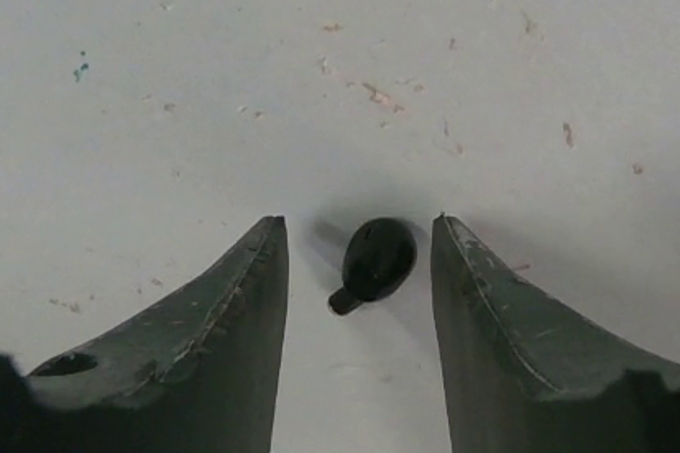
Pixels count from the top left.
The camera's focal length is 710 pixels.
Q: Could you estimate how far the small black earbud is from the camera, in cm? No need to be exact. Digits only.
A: 15
